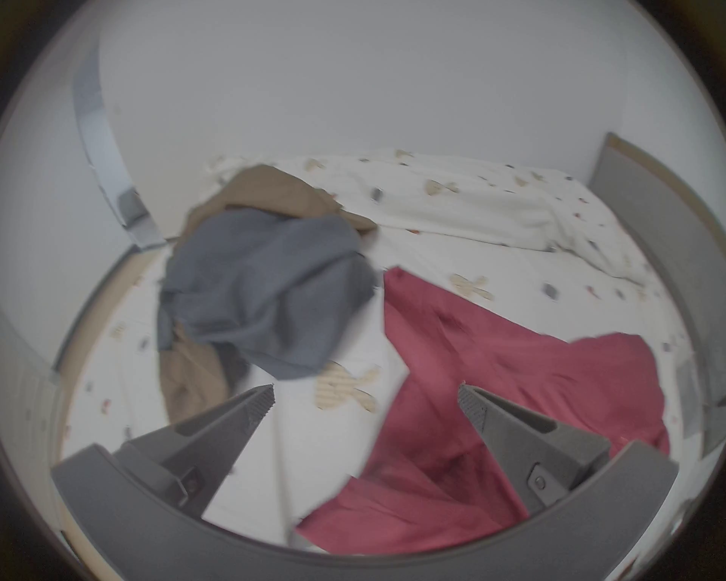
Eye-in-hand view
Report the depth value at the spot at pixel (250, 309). about 0.179m
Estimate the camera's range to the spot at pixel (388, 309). about 0.286m
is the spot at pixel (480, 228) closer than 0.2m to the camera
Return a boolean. false
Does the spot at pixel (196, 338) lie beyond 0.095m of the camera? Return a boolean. true
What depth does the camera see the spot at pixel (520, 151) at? about 0.601m
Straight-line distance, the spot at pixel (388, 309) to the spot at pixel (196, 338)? about 0.246m
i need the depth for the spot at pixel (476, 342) about 0.221m
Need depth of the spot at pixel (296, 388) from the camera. about 0.224m
